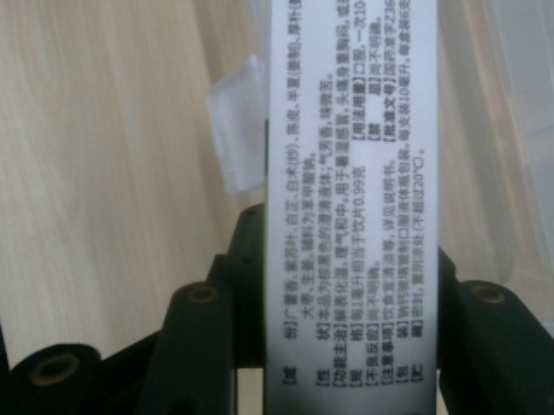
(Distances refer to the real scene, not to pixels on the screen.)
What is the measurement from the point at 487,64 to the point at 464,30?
34mm

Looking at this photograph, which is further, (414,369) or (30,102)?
(30,102)

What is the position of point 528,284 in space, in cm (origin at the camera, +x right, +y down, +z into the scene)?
(20.8, 6.4, 30.3)

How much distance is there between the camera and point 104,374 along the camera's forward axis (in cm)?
6.4

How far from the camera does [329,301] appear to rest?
0.067 m

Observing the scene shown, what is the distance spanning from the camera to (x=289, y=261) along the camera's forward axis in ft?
0.220

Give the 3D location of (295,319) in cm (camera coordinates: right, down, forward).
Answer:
(0.3, 2.0, 6.7)

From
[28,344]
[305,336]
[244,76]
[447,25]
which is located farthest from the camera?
[447,25]

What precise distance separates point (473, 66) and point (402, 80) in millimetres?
287

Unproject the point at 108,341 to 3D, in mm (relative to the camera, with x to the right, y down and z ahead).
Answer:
(-124, 99, 278)

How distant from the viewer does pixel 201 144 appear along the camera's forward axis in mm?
286

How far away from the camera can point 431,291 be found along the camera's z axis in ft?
0.226

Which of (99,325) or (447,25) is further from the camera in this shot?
(447,25)

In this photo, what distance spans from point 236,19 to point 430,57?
10.14 inches

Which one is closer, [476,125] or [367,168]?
[367,168]

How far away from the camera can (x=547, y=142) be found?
306mm

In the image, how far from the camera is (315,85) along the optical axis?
68mm

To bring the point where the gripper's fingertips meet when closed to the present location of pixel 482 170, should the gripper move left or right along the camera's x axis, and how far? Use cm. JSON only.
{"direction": "right", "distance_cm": 15.6}

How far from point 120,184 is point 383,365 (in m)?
0.258

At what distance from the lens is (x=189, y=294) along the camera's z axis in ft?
0.242

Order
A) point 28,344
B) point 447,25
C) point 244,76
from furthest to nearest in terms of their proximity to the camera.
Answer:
point 447,25 → point 28,344 → point 244,76

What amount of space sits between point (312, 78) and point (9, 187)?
0.949 feet

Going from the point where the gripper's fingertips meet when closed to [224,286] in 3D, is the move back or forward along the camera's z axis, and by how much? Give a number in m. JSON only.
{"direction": "back", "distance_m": 0.036}

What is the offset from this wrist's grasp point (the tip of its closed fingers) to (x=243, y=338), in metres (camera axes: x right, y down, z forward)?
(-0.019, 0.021, -0.034)

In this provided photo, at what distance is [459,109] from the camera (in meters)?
0.301

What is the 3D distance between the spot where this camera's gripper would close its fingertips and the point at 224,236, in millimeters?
182

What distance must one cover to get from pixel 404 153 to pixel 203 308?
0.046 m
